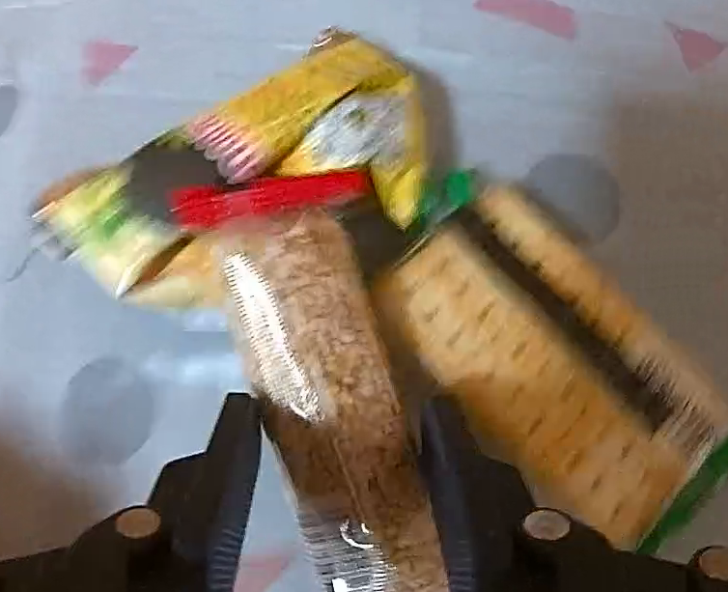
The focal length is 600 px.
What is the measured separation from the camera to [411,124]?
151mm

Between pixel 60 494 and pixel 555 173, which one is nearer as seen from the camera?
pixel 60 494

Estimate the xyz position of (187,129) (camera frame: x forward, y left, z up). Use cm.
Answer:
(14.9, 4.7, 4.4)

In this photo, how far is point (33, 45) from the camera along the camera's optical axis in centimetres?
21.4

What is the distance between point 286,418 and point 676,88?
0.542 feet

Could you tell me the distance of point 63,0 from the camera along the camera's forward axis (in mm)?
224

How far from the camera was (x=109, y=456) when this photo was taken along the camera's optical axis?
147 millimetres

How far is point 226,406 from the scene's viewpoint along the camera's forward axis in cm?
11.5

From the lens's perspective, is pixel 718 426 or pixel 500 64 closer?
pixel 718 426

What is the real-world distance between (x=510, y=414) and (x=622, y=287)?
0.054 metres

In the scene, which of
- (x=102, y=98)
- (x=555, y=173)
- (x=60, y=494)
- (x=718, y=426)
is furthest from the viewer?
(x=102, y=98)

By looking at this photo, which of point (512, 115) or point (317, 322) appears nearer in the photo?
point (317, 322)

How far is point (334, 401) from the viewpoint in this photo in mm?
118

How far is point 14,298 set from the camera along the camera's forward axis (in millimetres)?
168

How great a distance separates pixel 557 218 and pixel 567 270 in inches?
1.14

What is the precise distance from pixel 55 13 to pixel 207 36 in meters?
0.090

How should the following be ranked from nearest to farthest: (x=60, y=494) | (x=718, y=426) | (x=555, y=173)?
(x=718, y=426), (x=60, y=494), (x=555, y=173)

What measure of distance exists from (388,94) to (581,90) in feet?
0.231

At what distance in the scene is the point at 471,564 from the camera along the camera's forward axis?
0.076m

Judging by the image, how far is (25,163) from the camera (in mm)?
189

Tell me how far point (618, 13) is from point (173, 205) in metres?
0.172

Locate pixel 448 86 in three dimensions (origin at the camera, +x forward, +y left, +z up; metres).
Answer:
(0.181, -0.028, 0.067)

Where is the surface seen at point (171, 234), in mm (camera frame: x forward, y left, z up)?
(137, 46, 14)
